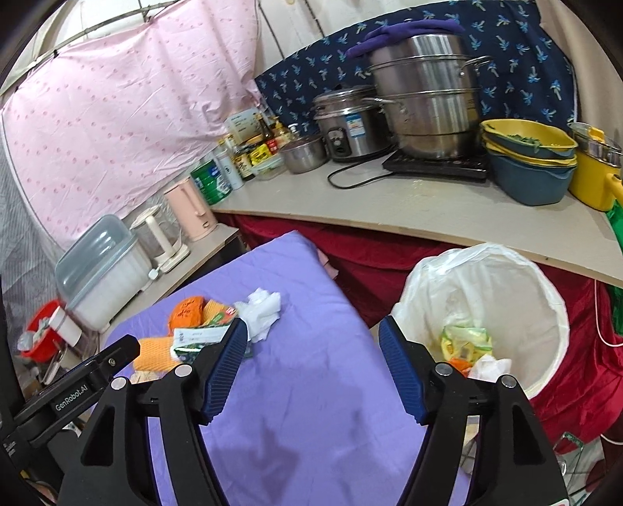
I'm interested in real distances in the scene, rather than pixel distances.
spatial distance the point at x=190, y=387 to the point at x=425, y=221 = 44.0cm.
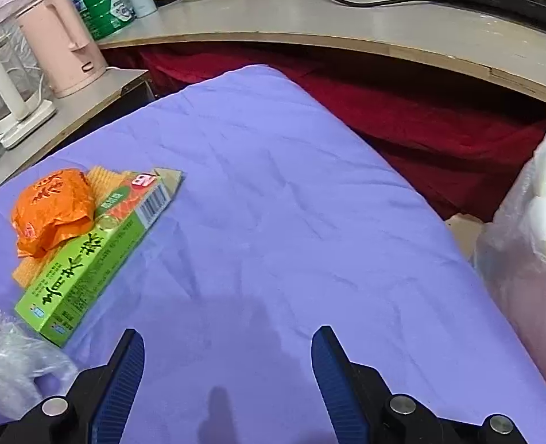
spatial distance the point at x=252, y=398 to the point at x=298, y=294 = 6.6cm.
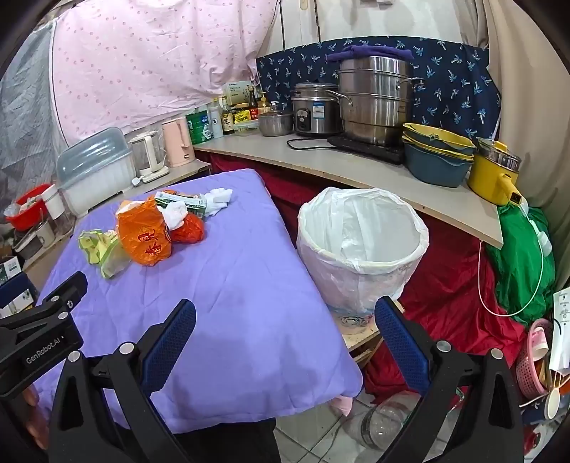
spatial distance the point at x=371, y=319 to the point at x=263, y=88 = 151.9cm.
